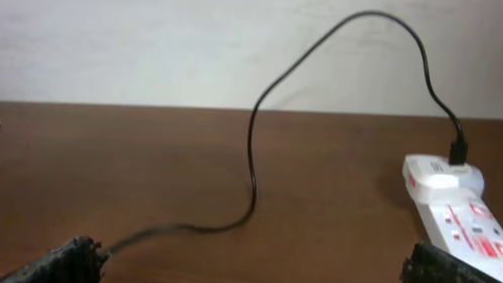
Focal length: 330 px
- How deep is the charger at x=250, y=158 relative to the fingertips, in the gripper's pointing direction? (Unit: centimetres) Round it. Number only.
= 35
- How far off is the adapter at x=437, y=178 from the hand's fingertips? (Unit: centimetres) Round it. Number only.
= 30
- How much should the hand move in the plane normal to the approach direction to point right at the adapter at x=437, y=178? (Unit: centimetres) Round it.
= right 18, down 11
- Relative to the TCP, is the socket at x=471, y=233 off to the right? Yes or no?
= Yes.
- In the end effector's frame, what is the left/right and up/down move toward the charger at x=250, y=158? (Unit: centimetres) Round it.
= left 1, down 16
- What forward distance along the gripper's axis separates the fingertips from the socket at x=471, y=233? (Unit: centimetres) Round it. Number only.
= 16
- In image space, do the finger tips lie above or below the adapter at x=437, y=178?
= Below.
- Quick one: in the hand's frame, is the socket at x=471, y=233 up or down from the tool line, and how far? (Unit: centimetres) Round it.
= down 13
